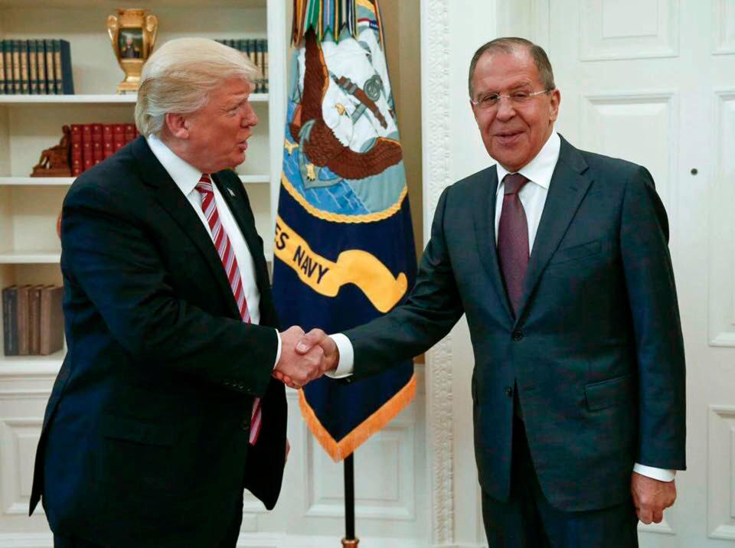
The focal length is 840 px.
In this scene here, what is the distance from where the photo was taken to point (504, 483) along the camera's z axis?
6.11 feet

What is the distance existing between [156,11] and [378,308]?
1.64 m

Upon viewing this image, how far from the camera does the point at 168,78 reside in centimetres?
175

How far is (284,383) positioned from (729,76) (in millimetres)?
1925

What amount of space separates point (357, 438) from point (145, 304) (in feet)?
4.48

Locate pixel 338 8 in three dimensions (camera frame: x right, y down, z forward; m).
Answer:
(-0.09, -0.87, 2.75)

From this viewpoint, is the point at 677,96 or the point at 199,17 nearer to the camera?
the point at 677,96

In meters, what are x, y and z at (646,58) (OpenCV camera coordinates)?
(0.98, -0.76, 2.95)

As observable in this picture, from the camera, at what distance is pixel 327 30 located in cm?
277

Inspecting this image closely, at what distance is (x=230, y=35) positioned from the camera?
11.3 ft

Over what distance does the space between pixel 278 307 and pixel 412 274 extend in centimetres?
47

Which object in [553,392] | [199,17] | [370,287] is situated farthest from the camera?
[199,17]

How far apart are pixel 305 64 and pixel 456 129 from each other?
57 cm

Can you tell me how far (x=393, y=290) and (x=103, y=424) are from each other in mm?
1292

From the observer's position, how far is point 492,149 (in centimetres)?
190

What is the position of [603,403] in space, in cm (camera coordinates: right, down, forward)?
(50, 28, 178)

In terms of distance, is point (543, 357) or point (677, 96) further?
point (677, 96)

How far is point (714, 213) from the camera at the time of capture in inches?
115

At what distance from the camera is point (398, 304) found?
282 centimetres

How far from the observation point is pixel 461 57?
289 cm

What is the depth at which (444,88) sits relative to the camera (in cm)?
292

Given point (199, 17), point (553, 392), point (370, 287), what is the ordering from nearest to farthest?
1. point (553, 392)
2. point (370, 287)
3. point (199, 17)

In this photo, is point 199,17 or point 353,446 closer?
point 353,446
